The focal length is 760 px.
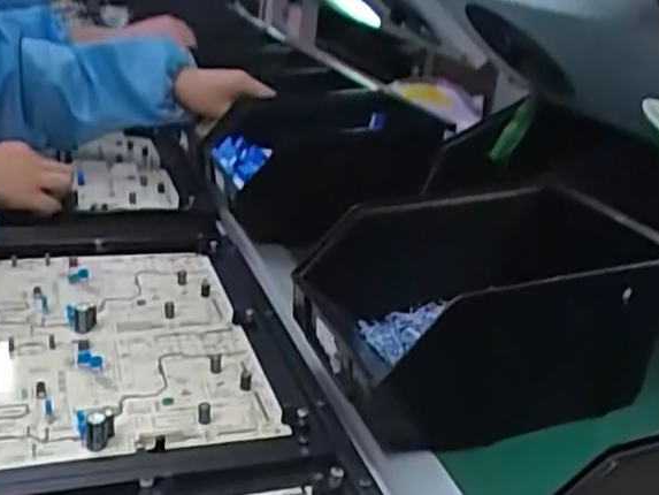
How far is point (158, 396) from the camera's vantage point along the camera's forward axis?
53.0 centimetres

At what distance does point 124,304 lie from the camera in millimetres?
656

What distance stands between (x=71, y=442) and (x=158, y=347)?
0.448 feet

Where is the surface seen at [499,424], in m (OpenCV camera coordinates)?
(0.111, 0.115, 0.497)

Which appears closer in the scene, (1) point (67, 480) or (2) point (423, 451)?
(1) point (67, 480)

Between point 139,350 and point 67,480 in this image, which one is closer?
point 67,480

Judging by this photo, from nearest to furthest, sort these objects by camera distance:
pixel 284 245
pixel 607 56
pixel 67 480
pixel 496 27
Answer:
pixel 67 480 < pixel 607 56 < pixel 496 27 < pixel 284 245

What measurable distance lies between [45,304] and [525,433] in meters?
0.395

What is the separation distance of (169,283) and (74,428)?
0.224 meters

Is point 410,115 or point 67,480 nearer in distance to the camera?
point 67,480

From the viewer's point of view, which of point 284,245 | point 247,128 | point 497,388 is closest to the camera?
point 497,388

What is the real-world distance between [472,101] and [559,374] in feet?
2.537

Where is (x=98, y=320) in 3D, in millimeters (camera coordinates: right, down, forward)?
(-189, 60, 618)

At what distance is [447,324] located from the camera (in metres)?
0.444

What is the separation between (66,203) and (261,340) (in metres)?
0.291

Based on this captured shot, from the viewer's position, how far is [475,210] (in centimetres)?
60.5

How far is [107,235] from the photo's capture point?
2.480 ft

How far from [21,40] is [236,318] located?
0.450m

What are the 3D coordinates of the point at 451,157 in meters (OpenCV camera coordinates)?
(0.128, -0.095, 0.801)

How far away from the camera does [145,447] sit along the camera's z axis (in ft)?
1.546

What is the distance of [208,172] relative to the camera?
0.946 m

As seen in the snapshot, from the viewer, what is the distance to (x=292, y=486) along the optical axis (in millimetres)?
461

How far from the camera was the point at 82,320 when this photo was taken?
0.595 meters
